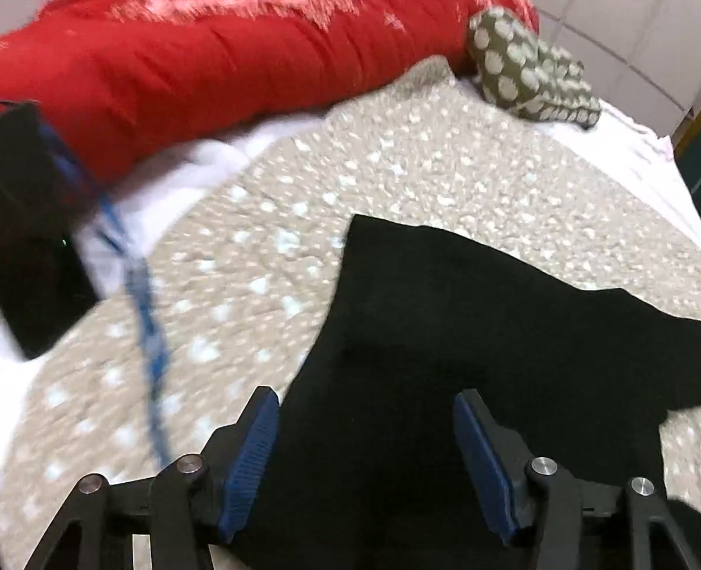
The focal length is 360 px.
further back: pixel (363,392) or pixel (178,114) ... pixel (178,114)
pixel (363,392)–pixel (178,114) distance (metres) ... 0.258
distance from camera to pixel (150,168) (metres) ... 0.285
pixel (403,297) vs pixel (222,368) nearer ... pixel (222,368)
distance camera to pixel (158,330) (metres) ... 0.190
pixel (385,534) z distance from camera (metres) ... 0.148
